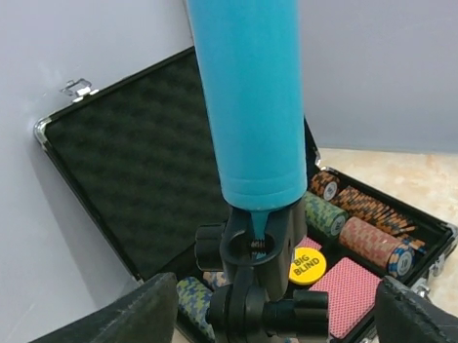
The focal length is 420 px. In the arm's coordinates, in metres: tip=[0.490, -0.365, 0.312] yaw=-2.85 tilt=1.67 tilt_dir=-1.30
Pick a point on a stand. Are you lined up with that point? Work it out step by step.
Stand: pixel (257, 318)
Where the gripper would land if lowered vertically: (271, 287)
Offset right in the picture ≈ -0.001 m
Offset up in the picture ≈ -0.025 m
Picture right, in the arm's axes = (cos(yaw), sin(yaw)) = (cos(-2.85), sin(-2.85)) = (-0.958, -0.287)
Picture up, in the arm's axes = (-sin(yaw), cos(yaw)) = (0.287, -0.958)
Move = offset right × picture right + offset up × picture up = -0.001 × (-0.958, -0.287) + (-0.025) × (0.287, -0.958) = (-0.006, 0.024) m
Goal = tip + move = (0.490, -0.365) + (-0.006, 0.024) = (0.484, -0.341) m
Length of the move = √((-0.006)² + 0.024²) = 0.025 m
Lined up (within 0.02 m)? 0.025 ≥ 0.02, so no
